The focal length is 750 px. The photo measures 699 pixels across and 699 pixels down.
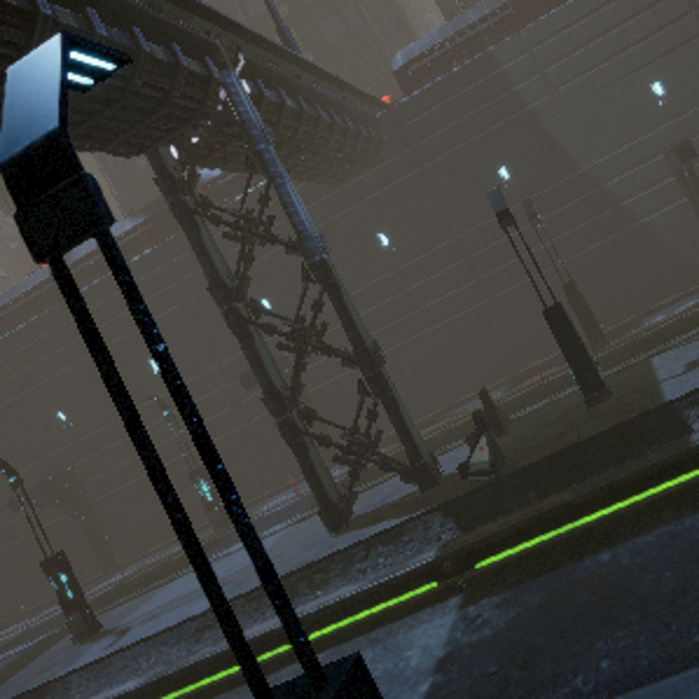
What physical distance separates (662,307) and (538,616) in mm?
17643

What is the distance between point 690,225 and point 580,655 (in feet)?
70.3

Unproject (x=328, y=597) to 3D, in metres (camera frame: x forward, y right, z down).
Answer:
(15.54, -0.29, 4.73)

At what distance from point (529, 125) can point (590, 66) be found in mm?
3183

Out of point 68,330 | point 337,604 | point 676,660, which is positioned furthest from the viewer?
point 68,330

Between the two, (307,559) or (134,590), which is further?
(134,590)

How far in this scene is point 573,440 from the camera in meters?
15.2

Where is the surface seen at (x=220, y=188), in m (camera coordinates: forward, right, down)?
(33.47, -5.54, -7.32)

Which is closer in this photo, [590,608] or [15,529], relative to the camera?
[590,608]

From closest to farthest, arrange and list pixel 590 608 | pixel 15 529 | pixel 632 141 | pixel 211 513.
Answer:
1. pixel 590 608
2. pixel 632 141
3. pixel 211 513
4. pixel 15 529

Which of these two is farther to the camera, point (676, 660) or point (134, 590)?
point (134, 590)

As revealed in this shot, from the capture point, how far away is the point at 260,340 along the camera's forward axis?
1923 cm

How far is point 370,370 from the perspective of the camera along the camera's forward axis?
58.1 ft

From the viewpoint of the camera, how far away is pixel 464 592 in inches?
552

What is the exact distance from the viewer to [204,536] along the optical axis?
3098cm

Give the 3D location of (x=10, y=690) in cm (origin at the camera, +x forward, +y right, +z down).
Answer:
(2162, -844, 850)

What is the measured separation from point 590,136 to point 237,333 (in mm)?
16757

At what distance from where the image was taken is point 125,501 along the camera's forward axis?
3676cm

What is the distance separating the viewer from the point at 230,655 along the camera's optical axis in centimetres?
1632

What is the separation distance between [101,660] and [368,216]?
18145 millimetres

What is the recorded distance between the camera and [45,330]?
121ft

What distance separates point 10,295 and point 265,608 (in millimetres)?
26223

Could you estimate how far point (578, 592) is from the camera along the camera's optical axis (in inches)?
452
